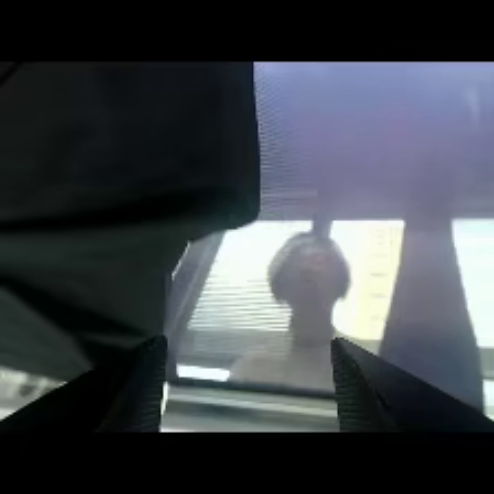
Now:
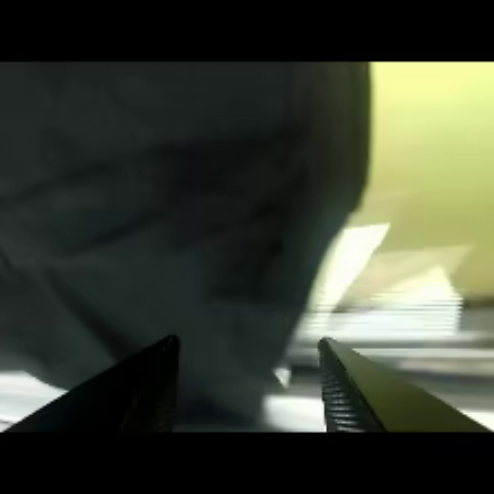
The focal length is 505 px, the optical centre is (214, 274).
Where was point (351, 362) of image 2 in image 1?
on the gripper
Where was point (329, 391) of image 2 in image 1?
on the gripper
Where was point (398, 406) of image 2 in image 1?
on the gripper
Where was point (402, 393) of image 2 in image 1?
on the gripper
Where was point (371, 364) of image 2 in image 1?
on the gripper
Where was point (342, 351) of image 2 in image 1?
on the gripper
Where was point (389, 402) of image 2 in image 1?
on the gripper
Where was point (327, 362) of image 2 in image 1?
on the gripper
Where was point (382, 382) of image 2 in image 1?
on the gripper
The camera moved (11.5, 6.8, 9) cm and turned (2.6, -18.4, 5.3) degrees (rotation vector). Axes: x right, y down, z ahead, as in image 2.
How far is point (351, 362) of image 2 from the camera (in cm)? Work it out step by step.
Same point in image 1: it moves with the camera, so can't triangulate
Depth by eye ~ 13.9 cm
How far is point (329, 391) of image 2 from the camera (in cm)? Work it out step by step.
Same point in image 1: it moves with the camera, so can't triangulate
Depth by eye ~ 15.0 cm
